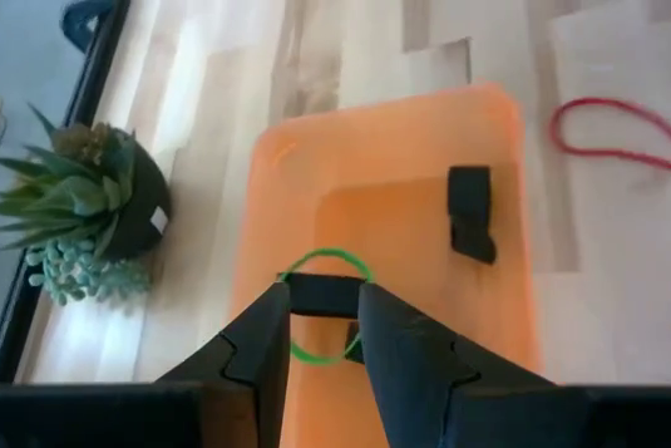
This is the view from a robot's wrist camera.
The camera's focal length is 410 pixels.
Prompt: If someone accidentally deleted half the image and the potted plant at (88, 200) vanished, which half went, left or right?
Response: left

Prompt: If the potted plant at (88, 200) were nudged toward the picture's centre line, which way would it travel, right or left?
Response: right

